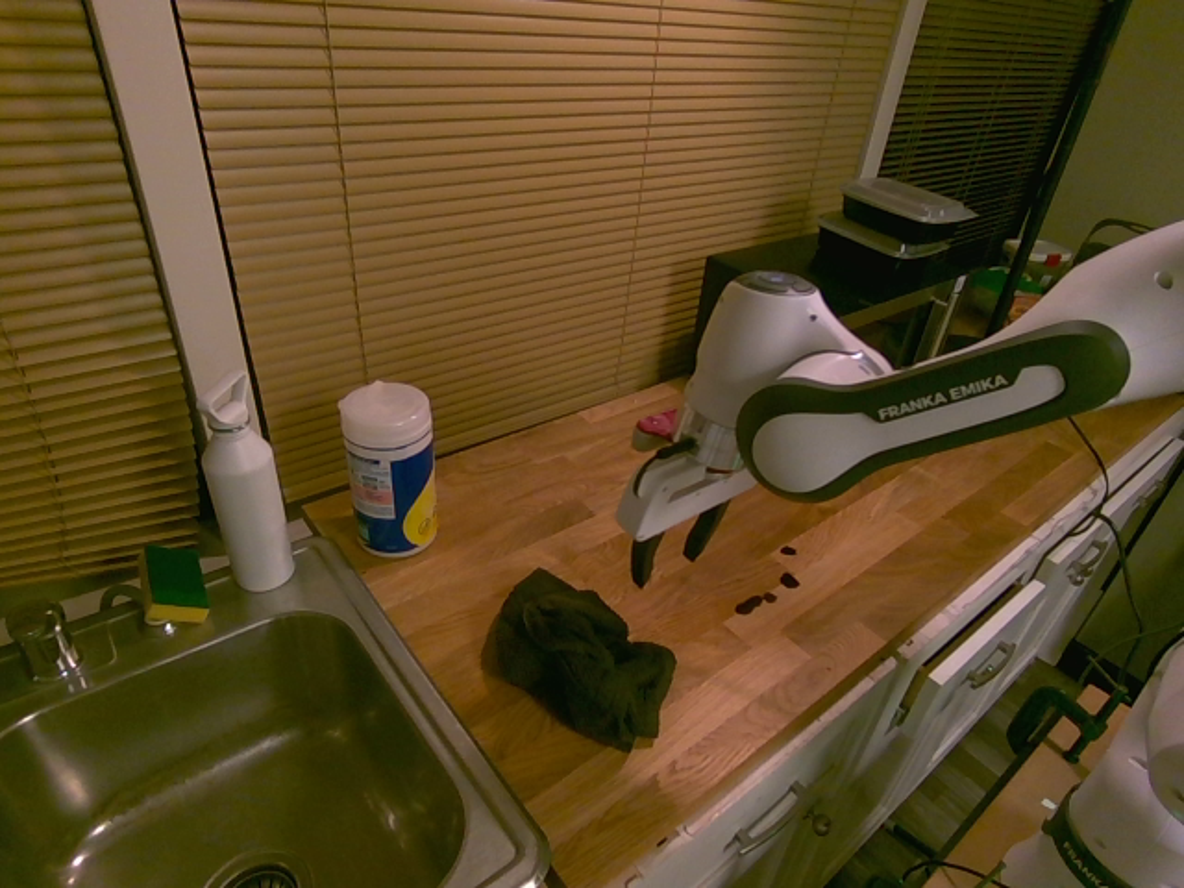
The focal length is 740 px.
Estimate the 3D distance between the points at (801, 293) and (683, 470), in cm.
19.0
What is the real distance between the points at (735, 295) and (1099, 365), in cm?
27.4
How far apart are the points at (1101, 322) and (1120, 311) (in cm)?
1.3
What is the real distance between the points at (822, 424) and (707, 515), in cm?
30.5
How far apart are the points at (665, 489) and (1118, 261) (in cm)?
37.9
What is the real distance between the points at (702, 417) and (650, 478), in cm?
7.5
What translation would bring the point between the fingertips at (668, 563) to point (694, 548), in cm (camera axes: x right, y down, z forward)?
3.2, -1.4, 2.1
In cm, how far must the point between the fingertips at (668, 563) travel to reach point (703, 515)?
6.8
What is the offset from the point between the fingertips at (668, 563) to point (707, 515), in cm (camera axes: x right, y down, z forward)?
4.3, -5.5, -0.8
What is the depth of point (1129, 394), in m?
0.483
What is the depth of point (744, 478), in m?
0.792
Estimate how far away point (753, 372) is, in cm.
64.5
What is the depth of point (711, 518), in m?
0.826
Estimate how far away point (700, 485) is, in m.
0.734
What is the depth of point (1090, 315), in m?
0.470
